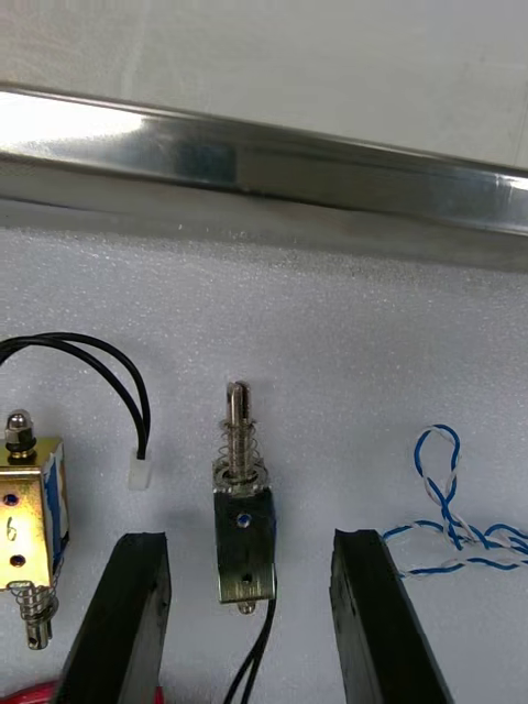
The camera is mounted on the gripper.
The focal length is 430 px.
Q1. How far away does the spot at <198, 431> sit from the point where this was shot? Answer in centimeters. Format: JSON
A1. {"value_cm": 11.1}

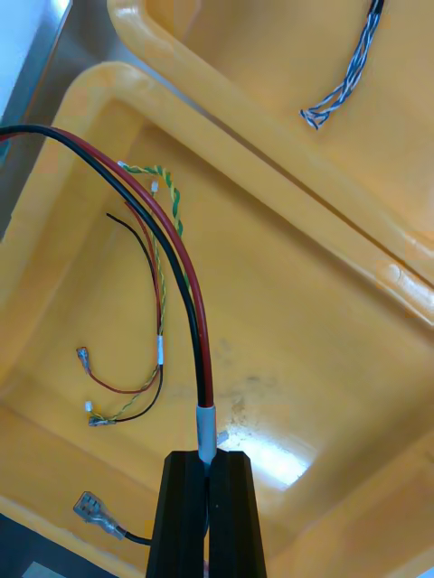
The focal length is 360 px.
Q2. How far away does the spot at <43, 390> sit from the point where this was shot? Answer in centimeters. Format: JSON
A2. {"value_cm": 29.9}

